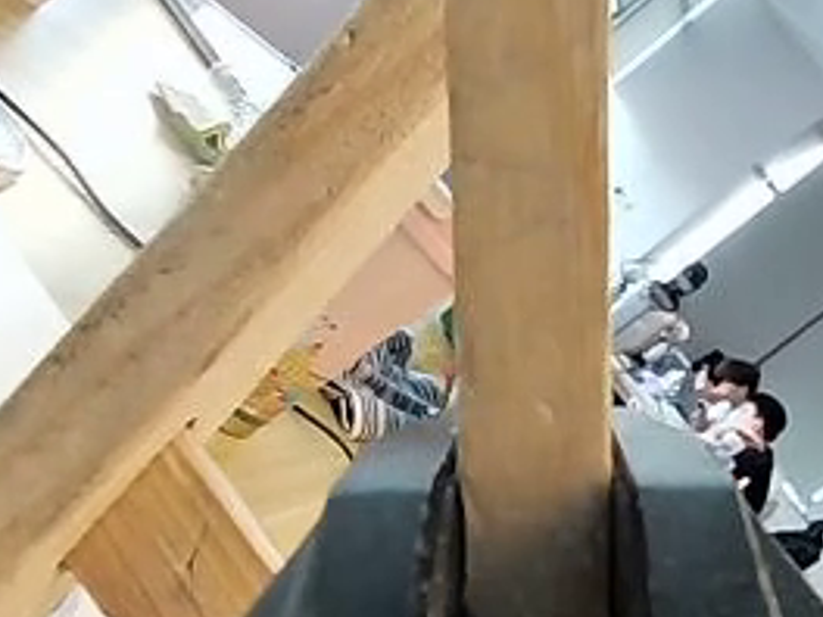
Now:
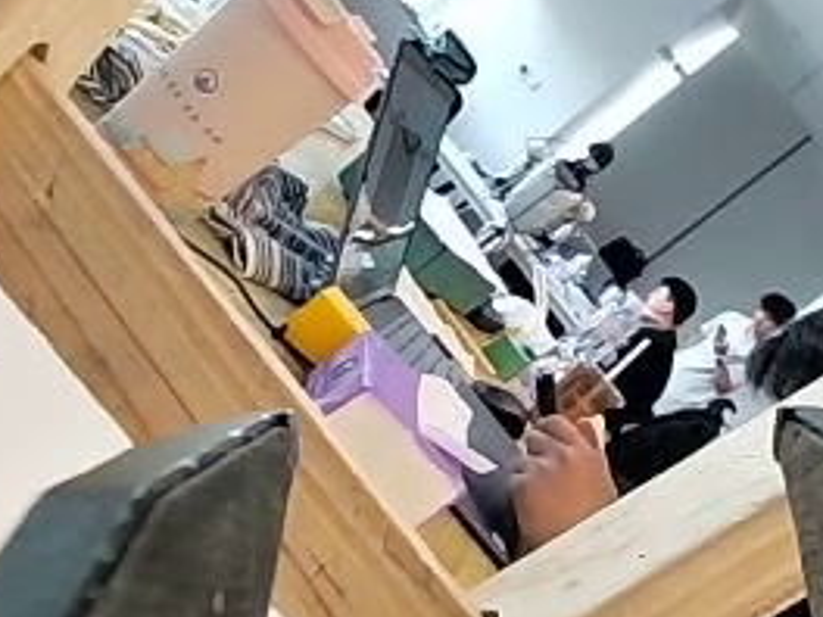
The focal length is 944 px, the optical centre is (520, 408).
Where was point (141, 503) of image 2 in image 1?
on the gripper
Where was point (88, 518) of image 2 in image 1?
on the gripper
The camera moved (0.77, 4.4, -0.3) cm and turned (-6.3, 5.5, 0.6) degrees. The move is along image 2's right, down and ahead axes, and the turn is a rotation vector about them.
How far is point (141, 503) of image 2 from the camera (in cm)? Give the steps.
Same point in image 1: it moves with the camera, so can't triangulate
Estimated depth ~ 7.1 cm
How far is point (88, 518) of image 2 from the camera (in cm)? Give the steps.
Same point in image 1: it moves with the camera, so can't triangulate
Estimated depth ~ 7.0 cm
